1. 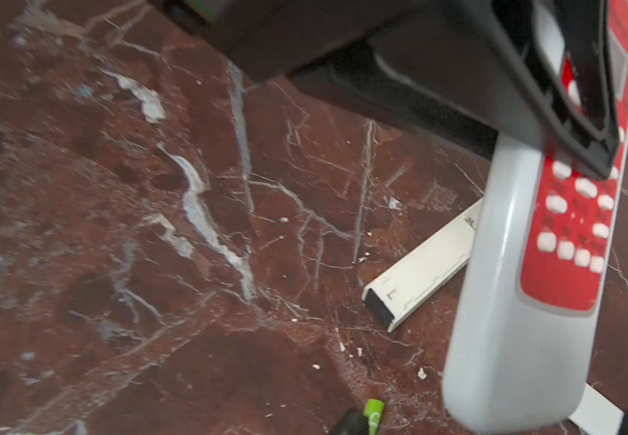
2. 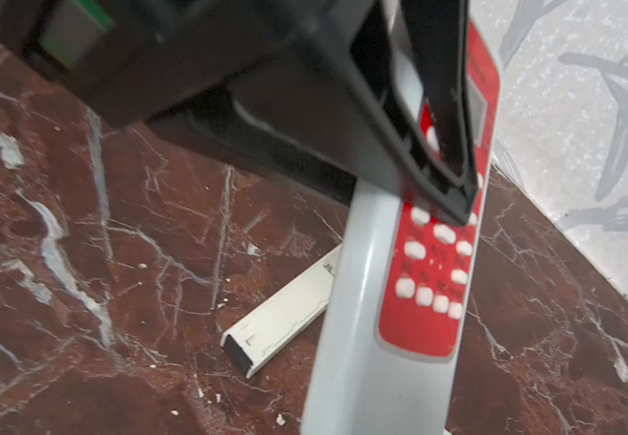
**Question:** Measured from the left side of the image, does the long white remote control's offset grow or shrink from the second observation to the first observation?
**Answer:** grow

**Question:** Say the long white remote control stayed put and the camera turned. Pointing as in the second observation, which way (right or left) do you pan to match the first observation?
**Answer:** left

